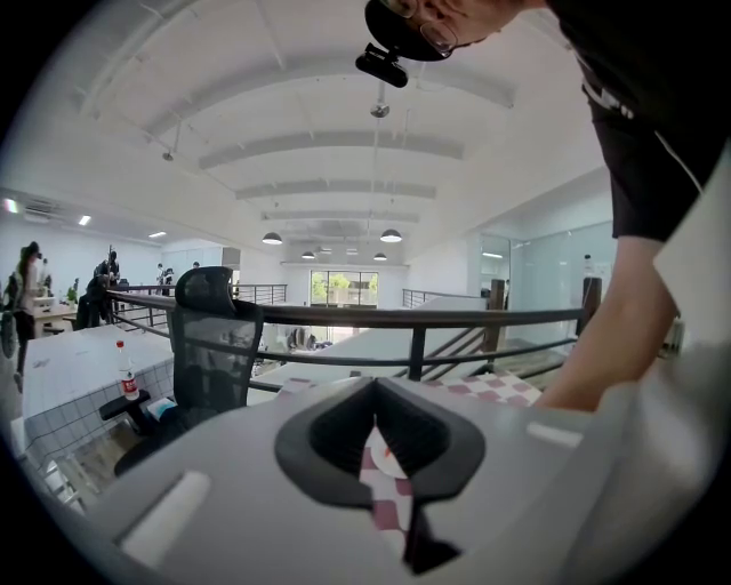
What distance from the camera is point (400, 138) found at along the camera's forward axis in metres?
2.401

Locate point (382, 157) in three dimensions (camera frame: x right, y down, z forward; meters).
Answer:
(0.253, -2.615, 2.849)

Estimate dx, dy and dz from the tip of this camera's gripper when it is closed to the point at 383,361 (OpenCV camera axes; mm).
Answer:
(54, 253, 609)

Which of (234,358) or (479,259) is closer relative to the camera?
(234,358)

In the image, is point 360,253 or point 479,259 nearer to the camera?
point 479,259

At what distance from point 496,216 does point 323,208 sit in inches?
176.98

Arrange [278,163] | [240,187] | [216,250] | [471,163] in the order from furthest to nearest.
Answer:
[216,250] → [240,187] → [278,163] → [471,163]

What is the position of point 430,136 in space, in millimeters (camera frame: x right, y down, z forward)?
(1044, -2660, 2271)

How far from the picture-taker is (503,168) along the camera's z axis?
1.798m

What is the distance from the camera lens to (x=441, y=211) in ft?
12.933

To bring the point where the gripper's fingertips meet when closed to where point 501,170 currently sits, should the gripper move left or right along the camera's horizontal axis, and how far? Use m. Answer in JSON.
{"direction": "right", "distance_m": 1.933}

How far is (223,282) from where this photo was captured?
484 millimetres

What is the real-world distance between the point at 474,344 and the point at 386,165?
3.713m

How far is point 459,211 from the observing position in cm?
314.0

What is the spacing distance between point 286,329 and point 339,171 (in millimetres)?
6317

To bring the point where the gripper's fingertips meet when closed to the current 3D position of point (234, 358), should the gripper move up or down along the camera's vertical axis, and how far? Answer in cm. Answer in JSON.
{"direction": "down", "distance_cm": 18.1}

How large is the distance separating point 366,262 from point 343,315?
17.222 ft

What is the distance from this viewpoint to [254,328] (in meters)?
0.523

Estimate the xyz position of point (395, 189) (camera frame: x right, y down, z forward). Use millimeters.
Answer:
(666, -2557, 3906)

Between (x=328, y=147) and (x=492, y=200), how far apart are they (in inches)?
117.42

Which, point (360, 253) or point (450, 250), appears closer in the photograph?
point (450, 250)

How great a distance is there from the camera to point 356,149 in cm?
266.1

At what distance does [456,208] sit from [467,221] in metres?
0.553

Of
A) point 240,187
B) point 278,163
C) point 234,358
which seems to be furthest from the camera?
point 240,187

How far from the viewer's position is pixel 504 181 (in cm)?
184.8

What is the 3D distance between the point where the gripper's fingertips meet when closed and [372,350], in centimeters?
200.6

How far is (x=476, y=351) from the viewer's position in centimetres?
225.5
